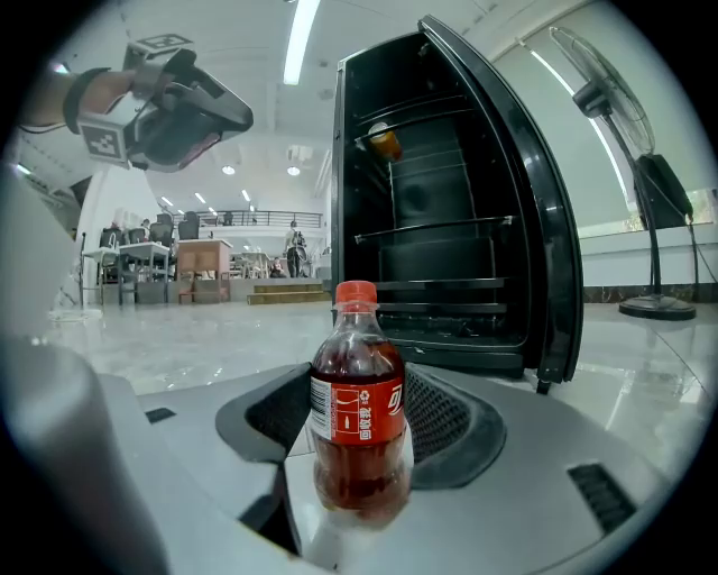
The distance between the lens and the soda bottle at (359, 416) is 85 millimeters.
The spot at (248, 142) and the spot at (405, 155) are 3697 millimeters apart.
The estimated depth of the spot at (405, 155) from the camera is 554 millimeters.
The spot at (451, 240) is at a depth of 385 millimeters.
In this image, the depth of the spot at (385, 429) is roughly 87 millimeters.
From the look of it, the spot at (336, 365) is 96 millimeters from the camera.
The distance from the camera to the spot at (427, 288) is 294 millimeters.
